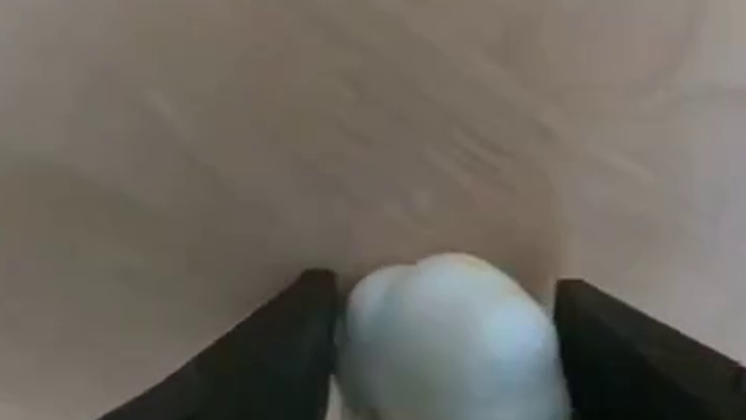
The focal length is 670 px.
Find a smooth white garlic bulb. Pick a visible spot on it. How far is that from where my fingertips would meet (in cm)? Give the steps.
Where the fingertips would meet: at (450, 302), depth ≈ 10.9 cm
Smooth white garlic bulb: at (450, 369), depth ≈ 8.9 cm
Ahead = object depth - fingertip depth = 8.9 - 10.9 = -2.0 cm
Right of the fingertips ≈ -0.2 cm
Down from the fingertips ≈ 0.6 cm
Distance = √(ahead² + right² + down²) = √((-2.0)² + (-0.2)² + 0.6²) = 2.1 cm
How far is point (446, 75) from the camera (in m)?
0.088
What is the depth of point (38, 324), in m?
0.101
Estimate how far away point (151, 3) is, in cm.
7.9
